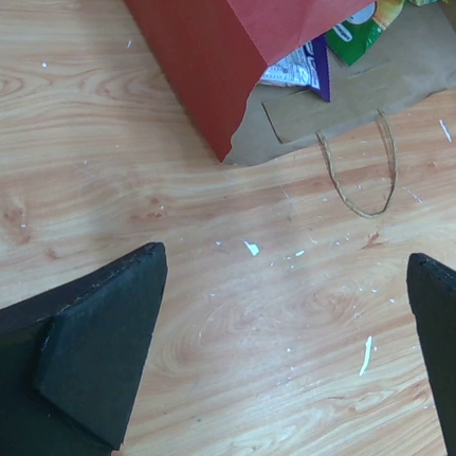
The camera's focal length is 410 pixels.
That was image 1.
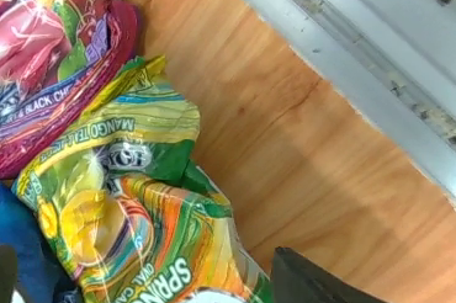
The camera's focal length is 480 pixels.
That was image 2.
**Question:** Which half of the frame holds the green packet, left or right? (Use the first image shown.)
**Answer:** right

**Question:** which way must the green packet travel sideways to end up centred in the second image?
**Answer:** right

